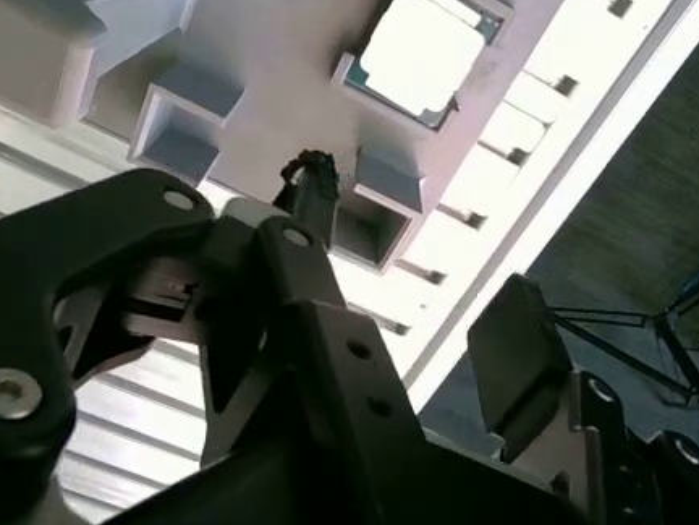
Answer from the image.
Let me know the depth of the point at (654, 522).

0.085 metres

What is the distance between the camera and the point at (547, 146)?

0.314 metres

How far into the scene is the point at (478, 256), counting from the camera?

0.347 metres

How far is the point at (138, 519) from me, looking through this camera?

0.064 metres

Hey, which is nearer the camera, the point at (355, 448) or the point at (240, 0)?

the point at (355, 448)

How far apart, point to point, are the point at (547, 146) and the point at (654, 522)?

0.253 metres

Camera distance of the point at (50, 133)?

0.325 metres

